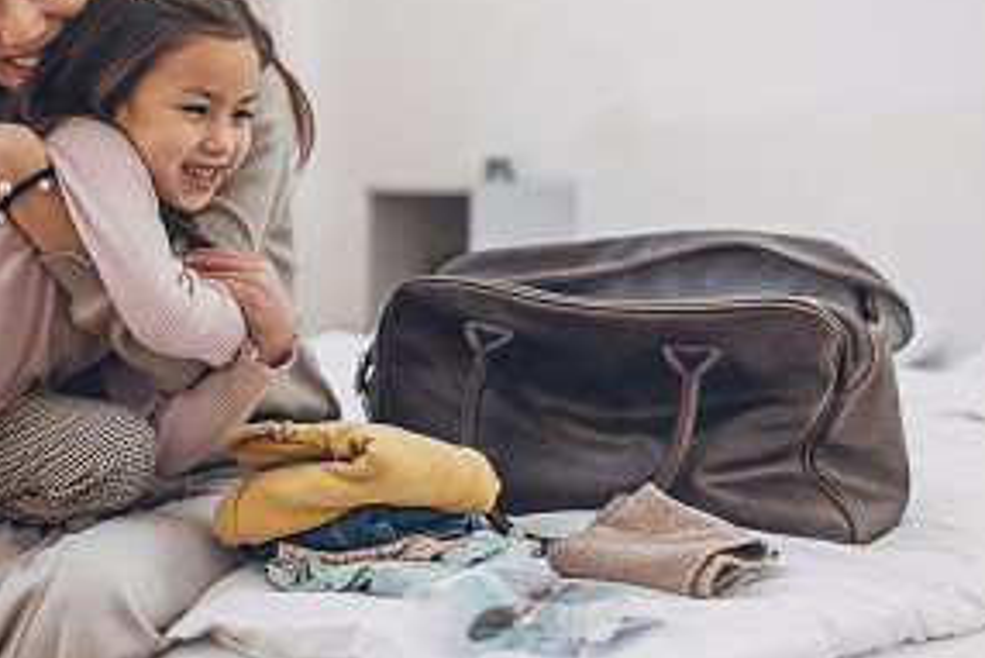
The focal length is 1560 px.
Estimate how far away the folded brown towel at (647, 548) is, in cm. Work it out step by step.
Opposite edges: (555, 539), (758, 572)
True size ≈ 17.7 cm
Apparent size = √((758 − 555)² + (572 − 539)²) = 206 px
Depth = focal length × true size / apparent size = 1560 × 17.7 / 206 = 134.0 cm
